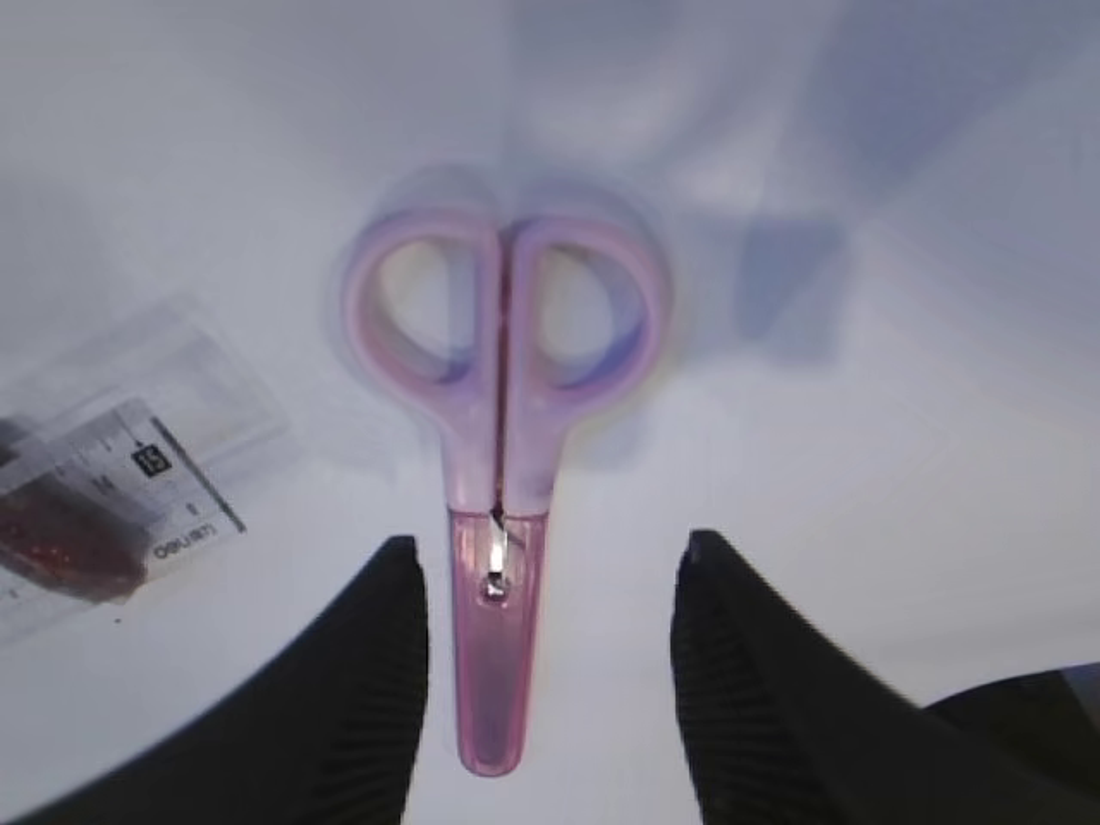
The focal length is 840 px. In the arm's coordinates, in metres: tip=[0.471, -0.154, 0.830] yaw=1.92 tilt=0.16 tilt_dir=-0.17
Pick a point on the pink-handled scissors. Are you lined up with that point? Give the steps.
Pink-handled scissors: at (502, 413)
Going straight down, the gripper lands at: (556, 428)
Offset right in the image ≈ -0.008 m
Offset up in the image ≈ 0.003 m
Image right, in the arm's axes = (cos(yaw), sin(yaw)) = (cos(1.92), sin(1.92)) = (-0.342, 0.940)
Image up, in the arm's axes = (-sin(yaw), cos(yaw)) = (-0.940, -0.342)
Move = offset right × image right + offset up × image up = -0.008 × (-0.342, 0.940) + 0.003 × (-0.940, -0.342) = (0.000, -0.009) m
Target = tip + move = (0.471, -0.154) + (0.000, -0.009) = (0.471, -0.163) m
Distance to move = √(0.000² + (-0.009)²) = 0.009 m
Lined up (within 0.02 m)? 0.009 < 0.02, so yes
